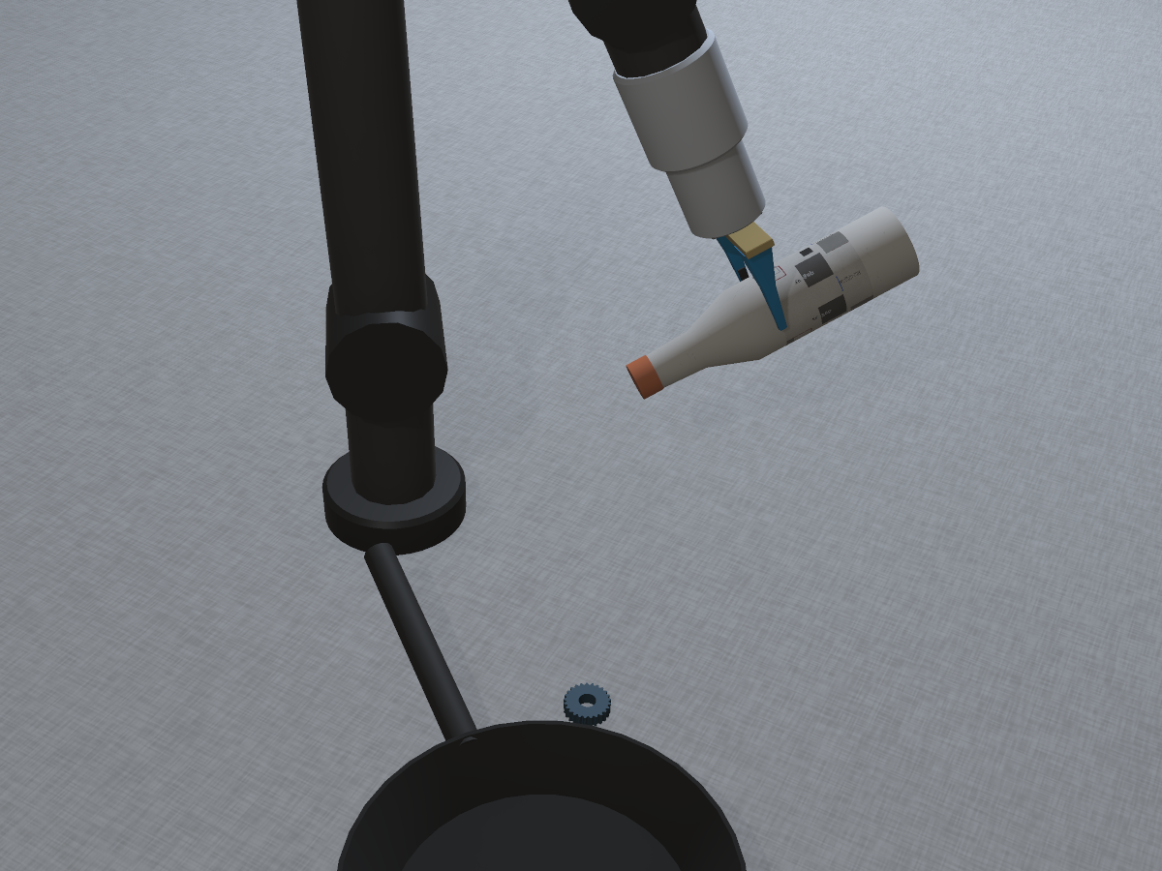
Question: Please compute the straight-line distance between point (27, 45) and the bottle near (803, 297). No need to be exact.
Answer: Around 134 cm.

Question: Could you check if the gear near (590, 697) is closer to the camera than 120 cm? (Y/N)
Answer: Y.

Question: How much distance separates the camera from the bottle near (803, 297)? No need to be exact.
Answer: Around 104 cm.

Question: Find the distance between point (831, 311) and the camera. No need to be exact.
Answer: Around 105 cm.

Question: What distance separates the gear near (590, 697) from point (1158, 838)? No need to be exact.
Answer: Around 38 cm.

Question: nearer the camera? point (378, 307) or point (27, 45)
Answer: Point (378, 307).

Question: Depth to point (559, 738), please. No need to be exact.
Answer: Around 90 cm.

